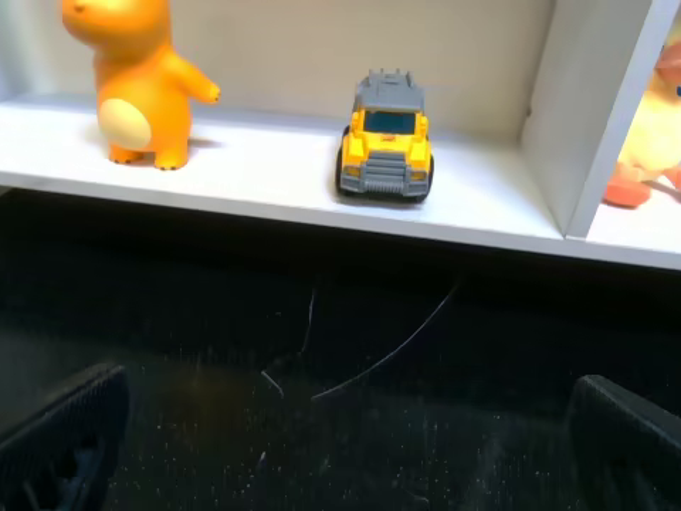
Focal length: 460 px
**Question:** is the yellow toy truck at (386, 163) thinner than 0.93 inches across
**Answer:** Nope.

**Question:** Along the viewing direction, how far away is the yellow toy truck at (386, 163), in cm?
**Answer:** About 28.4 centimetres from the camera.

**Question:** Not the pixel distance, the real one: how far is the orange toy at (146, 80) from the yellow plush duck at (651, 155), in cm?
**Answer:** approx 35.2 centimetres

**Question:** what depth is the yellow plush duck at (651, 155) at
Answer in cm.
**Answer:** Its depth is about 31.8 centimetres.

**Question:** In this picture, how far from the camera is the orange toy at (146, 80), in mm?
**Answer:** 308 millimetres, roughly.

